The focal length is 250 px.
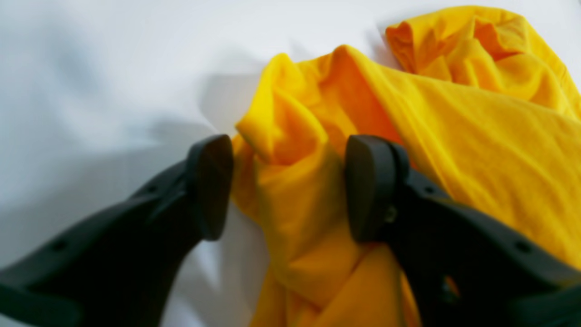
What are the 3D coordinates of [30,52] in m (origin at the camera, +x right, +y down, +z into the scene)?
(-0.115, -0.049, 0.105)

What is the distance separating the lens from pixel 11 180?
0.094 meters

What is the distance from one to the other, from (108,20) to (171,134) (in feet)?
0.209

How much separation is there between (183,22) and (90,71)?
50 mm

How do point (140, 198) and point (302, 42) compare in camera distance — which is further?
point (302, 42)

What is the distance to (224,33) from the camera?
0.134 metres

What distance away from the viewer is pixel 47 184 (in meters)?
0.097

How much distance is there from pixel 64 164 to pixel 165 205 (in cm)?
6.7

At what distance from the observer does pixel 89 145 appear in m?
0.104

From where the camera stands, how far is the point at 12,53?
0.102 m

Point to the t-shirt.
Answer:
(291, 149)

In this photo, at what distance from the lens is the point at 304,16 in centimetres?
15.2

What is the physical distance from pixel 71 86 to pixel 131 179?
0.049m

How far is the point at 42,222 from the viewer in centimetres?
9.5

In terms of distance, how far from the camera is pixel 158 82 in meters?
0.118

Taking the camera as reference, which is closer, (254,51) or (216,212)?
(216,212)

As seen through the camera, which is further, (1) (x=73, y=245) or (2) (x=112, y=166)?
(2) (x=112, y=166)

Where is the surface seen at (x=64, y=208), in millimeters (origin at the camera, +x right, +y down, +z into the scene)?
(-93, 17, 98)
